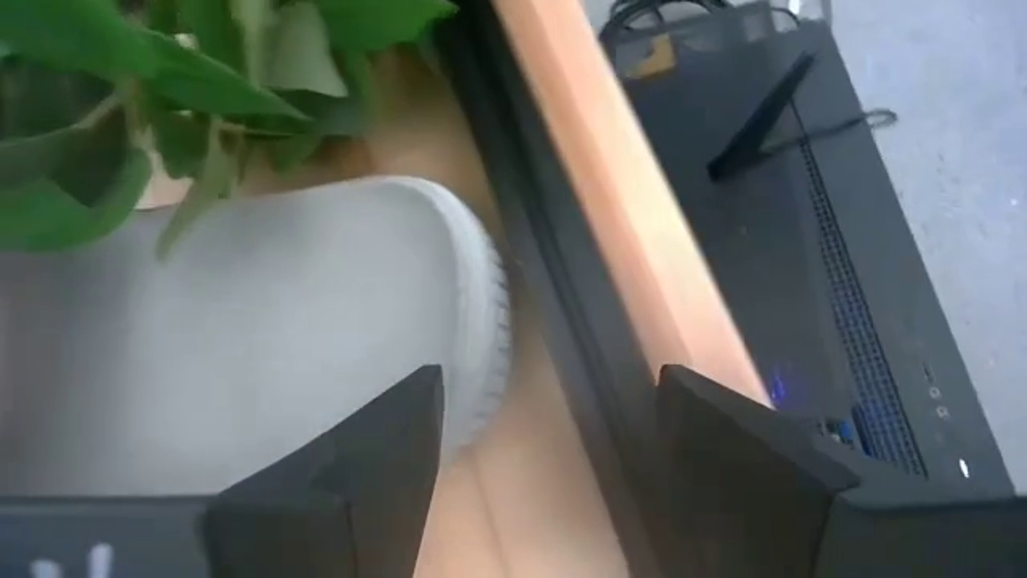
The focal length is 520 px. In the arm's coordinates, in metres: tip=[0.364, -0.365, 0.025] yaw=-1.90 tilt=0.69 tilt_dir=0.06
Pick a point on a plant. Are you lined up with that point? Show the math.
Plant: pixel (201, 81)
Going straight down, the gripper lands at: (569, 386)
Gap right in the image ≈ -0.061 m
Gap up in the image ≈ 0.056 m
Image right, in the arm's axes = (cos(yaw), sin(yaw)) = (cos(-1.90), sin(-1.90)) = (-0.323, -0.946)
Image up, in the arm's axes = (-sin(yaw), cos(yaw)) = (0.946, -0.323)
Move = gap right × image right + gap up × image up = -0.061 × (-0.323, -0.946) + 0.056 × (0.946, -0.323) = (0.073, 0.040) m
New position = tip + move = (0.364, -0.365) + (0.073, 0.040) = (0.437, -0.325) m
Distance to move = √(0.073² + 0.040²) = 0.083 m
Lined up (within 0.02 m)? 0.083 ≥ 0.02, so no
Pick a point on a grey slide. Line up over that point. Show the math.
Grey slide: pixel (186, 362)
Going straight down, the gripper lands at: (569, 386)
Gap right in the image ≈ -0.108 m
Gap up in the image ≈ 0.010 m
Image right, in the arm's axes = (cos(yaw), sin(yaw)) = (cos(-1.90), sin(-1.90)) = (-0.323, -0.946)
Image up, in the arm's axes = (-sin(yaw), cos(yaw)) = (0.946, -0.323)
Move = gap right × image right + gap up × image up = -0.108 × (-0.323, -0.946) + 0.010 × (0.946, -0.323) = (0.044, 0.099) m
New position = tip + move = (0.364, -0.365) + (0.044, 0.099) = (0.408, -0.266) m
Distance to move = √(0.044² + 0.099²) = 0.108 m
Lined up before moving (within 0.02 m)? 0.108 ≥ 0.02, so no
